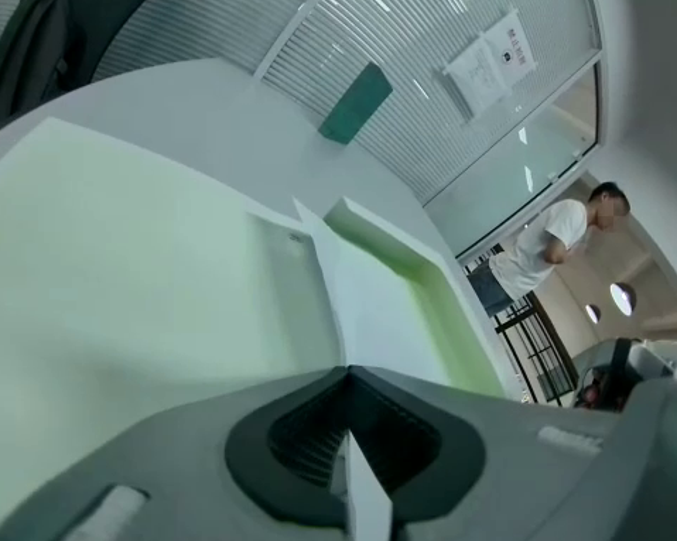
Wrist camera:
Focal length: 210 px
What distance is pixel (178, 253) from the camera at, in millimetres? 135 millimeters
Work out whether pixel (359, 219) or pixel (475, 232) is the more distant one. pixel (475, 232)
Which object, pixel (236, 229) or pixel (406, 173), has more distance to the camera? pixel (406, 173)
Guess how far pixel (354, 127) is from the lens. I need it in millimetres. 637 millimeters
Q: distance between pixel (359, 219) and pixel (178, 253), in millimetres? 170 millimeters
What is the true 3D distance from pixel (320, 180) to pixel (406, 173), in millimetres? 842 millimeters
